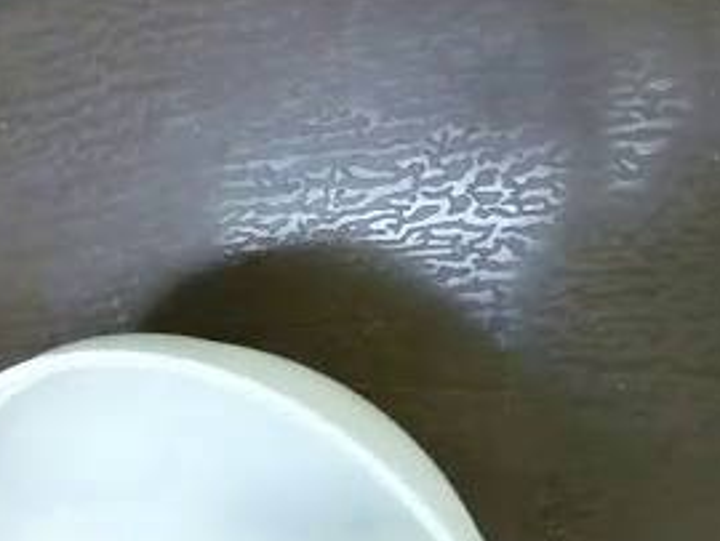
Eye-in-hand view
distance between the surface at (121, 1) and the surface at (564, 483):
0.124 m
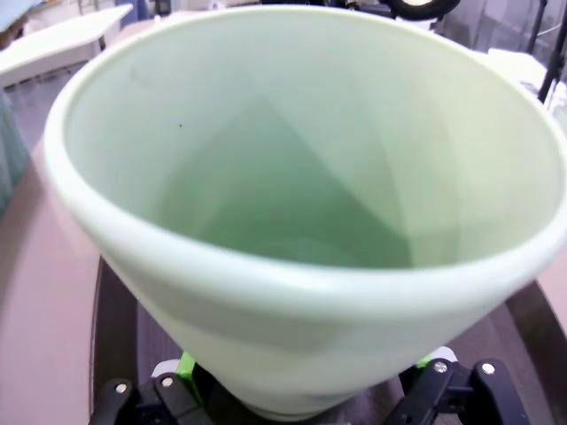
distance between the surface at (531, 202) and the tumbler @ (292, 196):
0.093 m
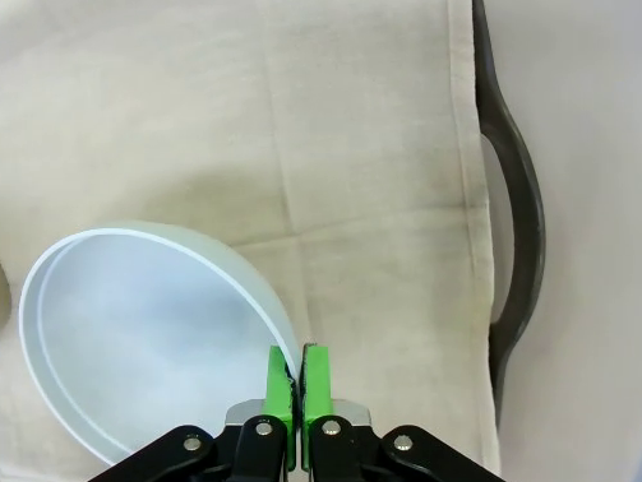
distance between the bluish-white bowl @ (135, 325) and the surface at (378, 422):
0.132 m
